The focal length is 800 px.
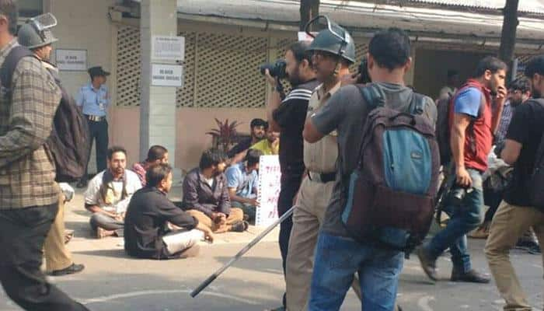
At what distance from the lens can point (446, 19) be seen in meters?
13.9

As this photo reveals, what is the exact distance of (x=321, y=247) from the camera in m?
3.74

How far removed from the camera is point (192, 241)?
7.32 meters

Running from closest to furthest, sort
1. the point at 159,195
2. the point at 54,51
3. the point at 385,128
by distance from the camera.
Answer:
1. the point at 385,128
2. the point at 159,195
3. the point at 54,51

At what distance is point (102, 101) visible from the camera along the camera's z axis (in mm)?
11062

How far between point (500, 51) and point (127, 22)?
552cm

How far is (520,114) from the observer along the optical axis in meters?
5.18

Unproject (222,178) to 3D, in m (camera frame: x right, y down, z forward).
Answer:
(-0.54, 0.25, 8.80)

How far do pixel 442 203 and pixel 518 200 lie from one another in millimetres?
1222

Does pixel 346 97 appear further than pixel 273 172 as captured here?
No

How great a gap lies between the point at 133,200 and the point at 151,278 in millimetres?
969

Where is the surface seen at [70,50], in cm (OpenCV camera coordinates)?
(-283, -147, 1130)

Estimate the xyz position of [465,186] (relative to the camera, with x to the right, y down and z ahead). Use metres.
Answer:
(1.51, 0.25, 6.28)

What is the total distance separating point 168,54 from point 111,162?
2.50 metres

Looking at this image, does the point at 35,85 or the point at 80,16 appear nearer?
the point at 35,85

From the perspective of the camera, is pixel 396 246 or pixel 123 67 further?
pixel 123 67

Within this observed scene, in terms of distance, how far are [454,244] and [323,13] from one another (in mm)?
6994

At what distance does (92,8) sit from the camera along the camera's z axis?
11375mm

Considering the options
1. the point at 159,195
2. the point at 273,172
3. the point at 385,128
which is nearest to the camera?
the point at 385,128

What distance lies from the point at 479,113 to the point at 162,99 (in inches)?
205

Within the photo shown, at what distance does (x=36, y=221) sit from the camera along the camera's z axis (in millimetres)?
3916

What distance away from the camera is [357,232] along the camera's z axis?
11.5ft

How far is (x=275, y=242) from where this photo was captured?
845 centimetres
